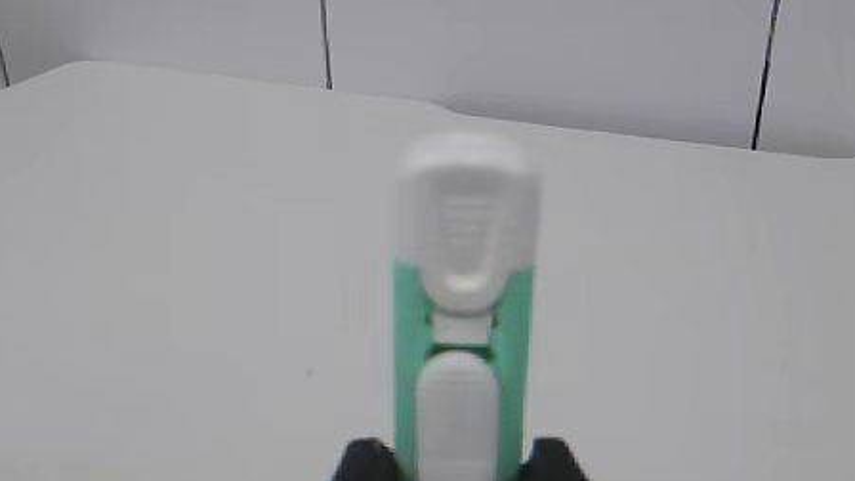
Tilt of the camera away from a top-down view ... 63 deg
